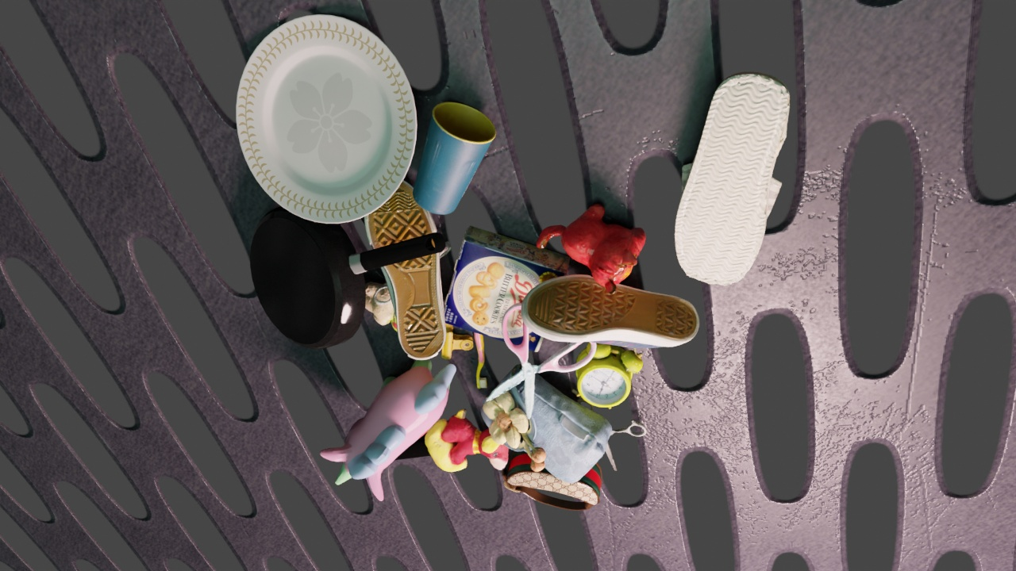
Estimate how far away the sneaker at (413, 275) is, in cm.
96.7
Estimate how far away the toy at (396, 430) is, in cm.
108.2
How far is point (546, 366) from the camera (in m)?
0.983
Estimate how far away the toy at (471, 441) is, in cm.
116.2
